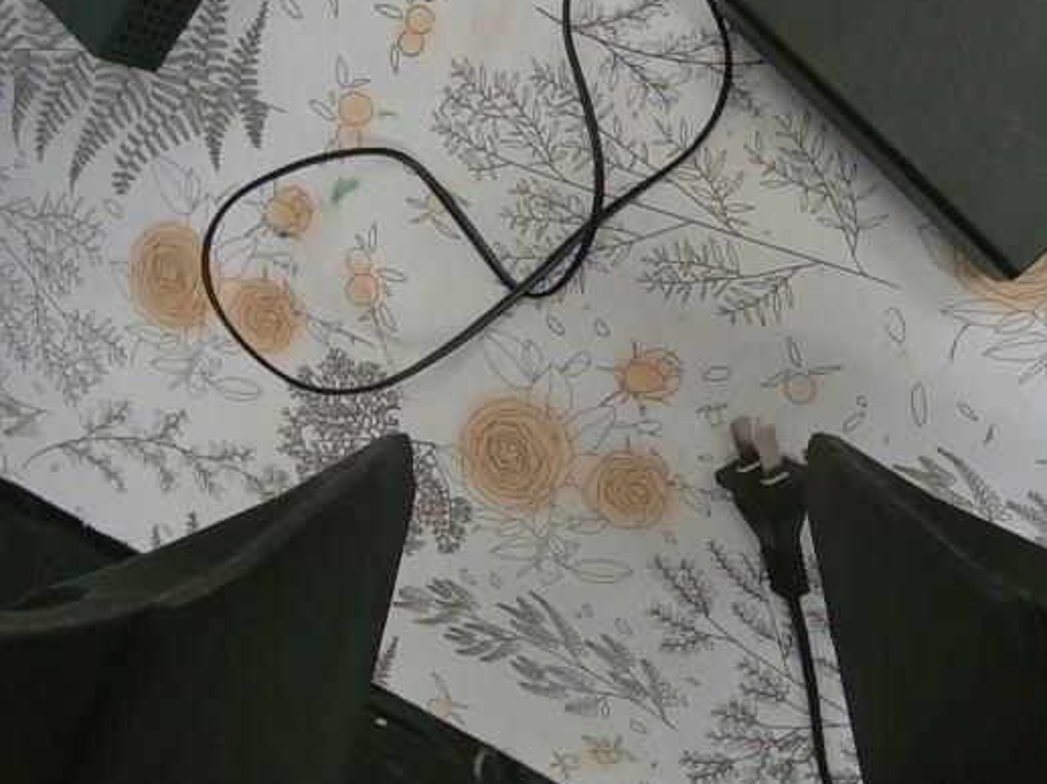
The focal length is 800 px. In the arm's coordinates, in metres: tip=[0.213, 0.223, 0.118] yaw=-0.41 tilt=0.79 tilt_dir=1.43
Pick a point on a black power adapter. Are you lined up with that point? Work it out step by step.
Black power adapter: at (908, 7)
Where the gripper would land if lowered vertically: (698, 374)
Error right in the image ≈ 0.055 m
Error up in the image ≈ 0.096 m
Image right, in the arm's axes = (cos(yaw), sin(yaw)) = (cos(-0.41), sin(-0.41)) = (0.917, -0.399)
Image up, in the arm's axes = (-sin(yaw), cos(yaw)) = (0.399, 0.917)
Move = error right × image right + error up × image up = 0.055 × (0.917, -0.399) + 0.096 × (0.399, 0.917) = (0.089, 0.066) m
Goal = tip + move = (0.213, 0.223) + (0.089, 0.066) = (0.302, 0.289) m
Distance to move = √(0.089² + 0.066²) = 0.111 m
Lined up (within 0.02 m)? 0.111 ≥ 0.02, so no
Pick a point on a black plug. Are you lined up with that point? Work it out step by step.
Black plug: at (764, 483)
Where the gripper would land if lowered vertically: (698, 374)
Error right in the image ≈ 0.022 m
Error up in the image ≈ -0.030 m
Image right, in the arm's axes = (cos(yaw), sin(yaw)) = (cos(-0.41), sin(-0.41)) = (0.917, -0.399)
Image up, in the arm's axes = (-sin(yaw), cos(yaw)) = (0.399, 0.917)
Move = error right × image right + error up × image up = 0.022 × (0.917, -0.399) + (-0.030) × (0.399, 0.917) = (0.008, -0.036) m
Goal = tip + move = (0.213, 0.223) + (0.008, -0.036) = (0.221, 0.187) m
Distance to move = √(0.008² + (-0.036)²) = 0.037 m
Lined up (within 0.02 m)? 0.037 ≥ 0.02, so no
